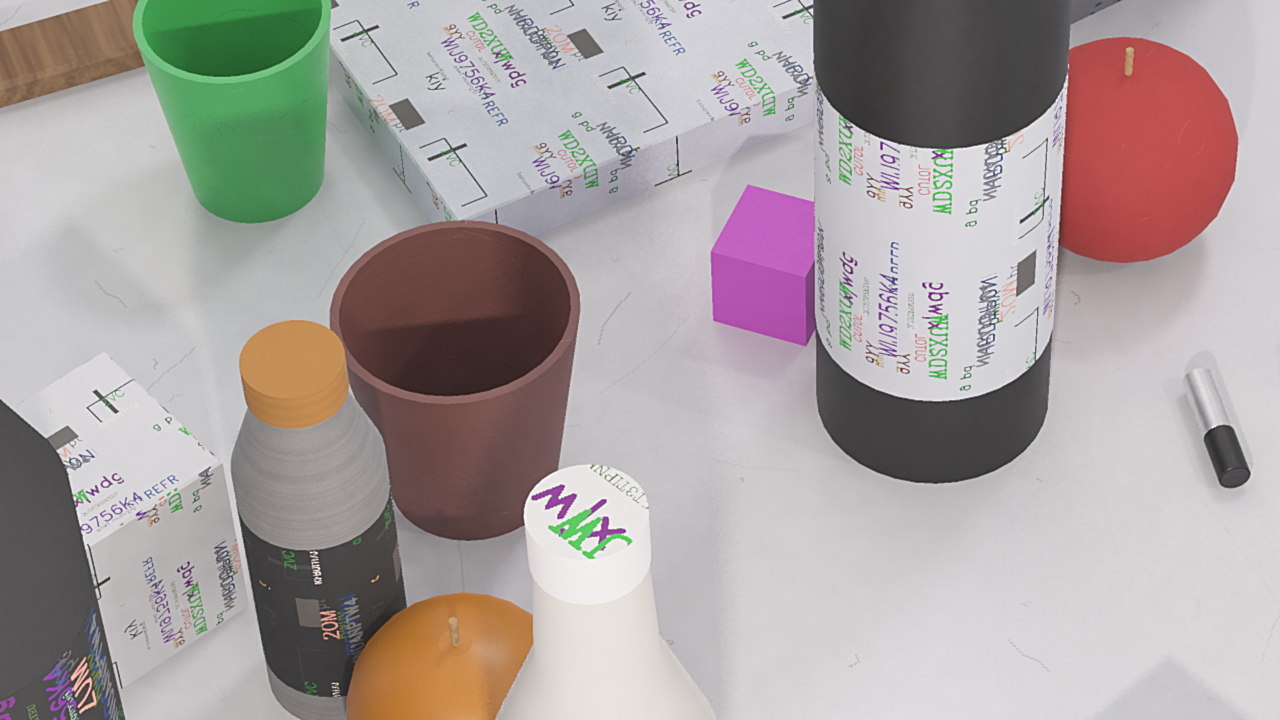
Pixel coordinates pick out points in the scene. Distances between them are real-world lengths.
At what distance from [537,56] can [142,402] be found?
0.237 metres

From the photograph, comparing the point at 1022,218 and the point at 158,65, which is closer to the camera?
the point at 1022,218

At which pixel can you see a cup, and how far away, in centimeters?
(461, 342), 121.8 centimeters

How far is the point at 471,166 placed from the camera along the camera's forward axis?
1.289 metres

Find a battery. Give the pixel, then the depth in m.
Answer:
[1216,428], 1.210 m

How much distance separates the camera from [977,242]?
1133 millimetres

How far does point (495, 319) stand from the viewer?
1.210 metres

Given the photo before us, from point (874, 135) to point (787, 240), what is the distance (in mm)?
139

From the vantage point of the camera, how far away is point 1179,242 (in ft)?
4.096

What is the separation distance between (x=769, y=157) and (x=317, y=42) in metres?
0.168

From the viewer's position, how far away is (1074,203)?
1.235 m

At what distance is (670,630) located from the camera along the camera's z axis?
1177 millimetres

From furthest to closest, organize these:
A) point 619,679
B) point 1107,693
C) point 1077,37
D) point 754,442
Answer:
point 1077,37
point 754,442
point 1107,693
point 619,679

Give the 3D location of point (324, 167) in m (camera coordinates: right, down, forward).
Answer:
(-0.110, -0.067, 1.315)

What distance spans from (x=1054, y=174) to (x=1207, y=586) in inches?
5.63

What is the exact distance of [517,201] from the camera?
4.195ft

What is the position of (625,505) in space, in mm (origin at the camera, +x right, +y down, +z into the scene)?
(-3, 35, 909)

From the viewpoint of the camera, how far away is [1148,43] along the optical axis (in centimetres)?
125.2

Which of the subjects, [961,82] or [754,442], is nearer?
[961,82]
